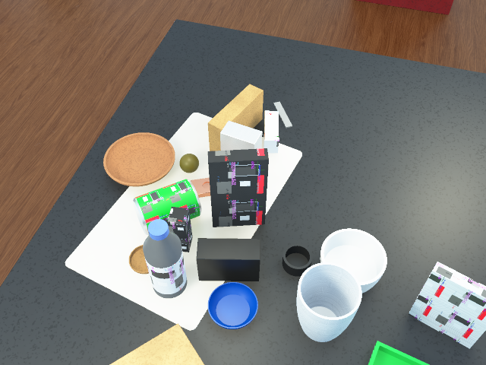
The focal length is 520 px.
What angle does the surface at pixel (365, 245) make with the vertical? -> 10°.
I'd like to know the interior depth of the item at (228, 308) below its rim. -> 1.9 cm.
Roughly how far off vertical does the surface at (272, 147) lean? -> 0°.
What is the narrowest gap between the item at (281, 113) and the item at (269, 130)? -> 1.4 cm.
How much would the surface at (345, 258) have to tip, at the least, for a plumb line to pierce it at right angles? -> 0°.
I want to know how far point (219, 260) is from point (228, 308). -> 8.6 cm.
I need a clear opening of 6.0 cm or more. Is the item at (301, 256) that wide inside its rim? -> Nope.
